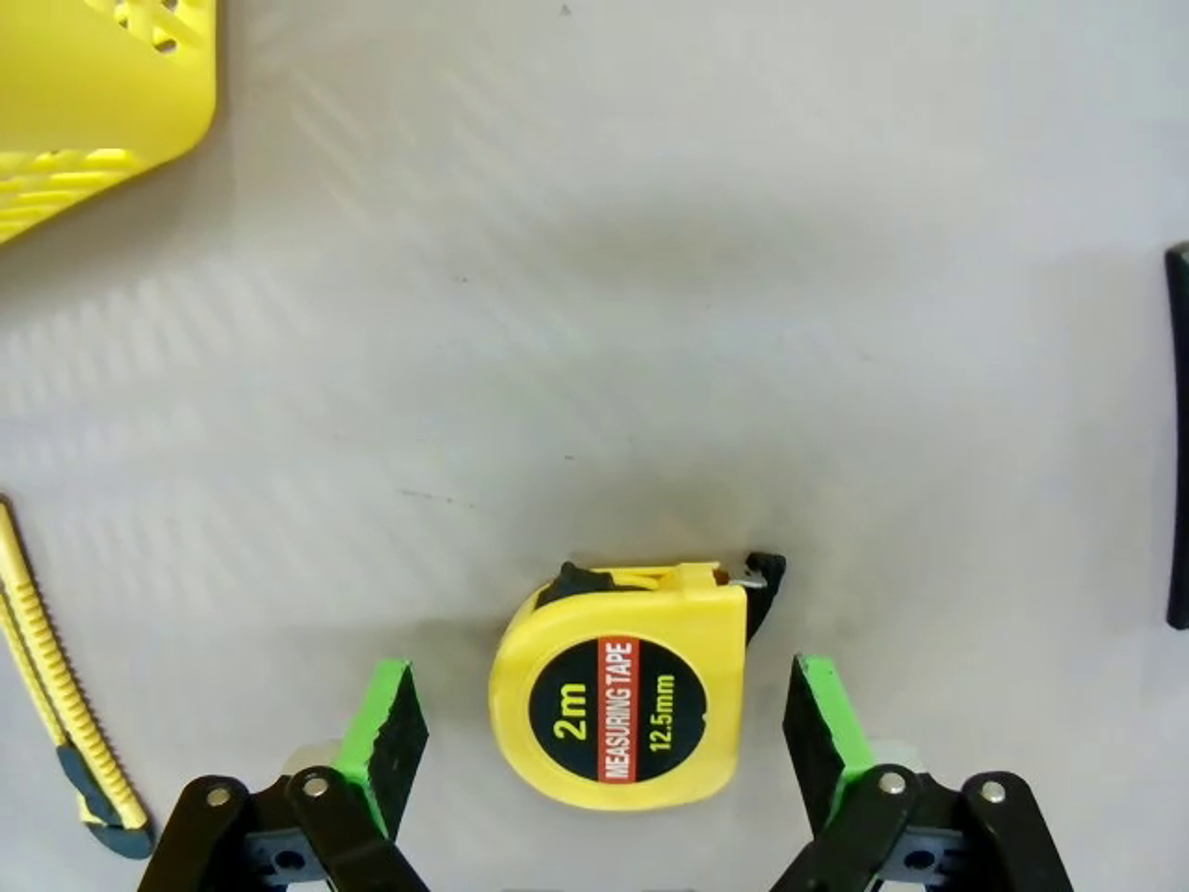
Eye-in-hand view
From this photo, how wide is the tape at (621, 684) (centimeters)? 5.6 centimetres
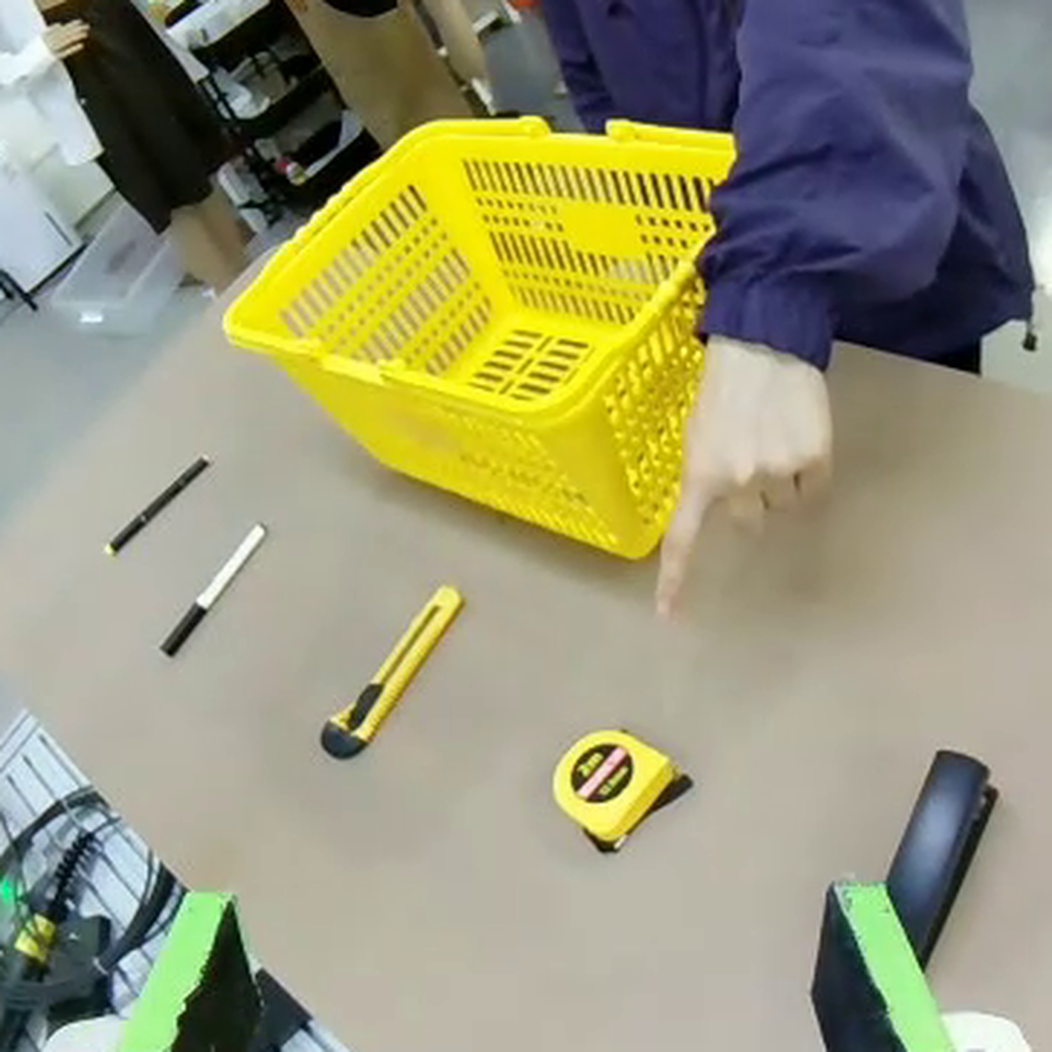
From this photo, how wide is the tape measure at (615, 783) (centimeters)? 6.3 centimetres
